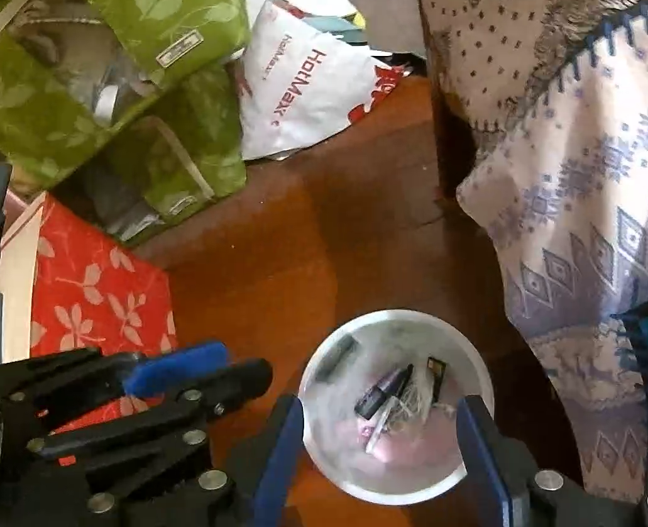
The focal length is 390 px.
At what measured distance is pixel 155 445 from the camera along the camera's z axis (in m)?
0.096

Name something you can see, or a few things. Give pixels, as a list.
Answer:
- clear wrapper (406, 407)

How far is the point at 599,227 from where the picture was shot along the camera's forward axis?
0.131m

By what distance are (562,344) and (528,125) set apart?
113 mm

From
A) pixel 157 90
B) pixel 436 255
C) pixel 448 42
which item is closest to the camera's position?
pixel 448 42

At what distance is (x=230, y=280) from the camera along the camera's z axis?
67.3 cm

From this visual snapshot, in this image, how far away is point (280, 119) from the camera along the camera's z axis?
69.3 cm

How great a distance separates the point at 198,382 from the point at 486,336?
1.508 feet

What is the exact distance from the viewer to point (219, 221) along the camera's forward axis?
0.741m

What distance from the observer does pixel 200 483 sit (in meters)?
0.071

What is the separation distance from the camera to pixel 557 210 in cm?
15.0

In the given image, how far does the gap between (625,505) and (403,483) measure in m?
0.326

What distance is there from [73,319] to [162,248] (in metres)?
0.356

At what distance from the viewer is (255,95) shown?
67.8cm

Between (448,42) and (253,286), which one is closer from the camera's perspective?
(448,42)

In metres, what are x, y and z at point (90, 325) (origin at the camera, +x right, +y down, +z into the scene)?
(-0.319, 0.072, 0.451)

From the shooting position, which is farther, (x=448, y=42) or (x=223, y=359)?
(x=448, y=42)

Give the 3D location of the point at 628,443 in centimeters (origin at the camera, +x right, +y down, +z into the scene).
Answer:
(14.4, 8.3, 12.8)
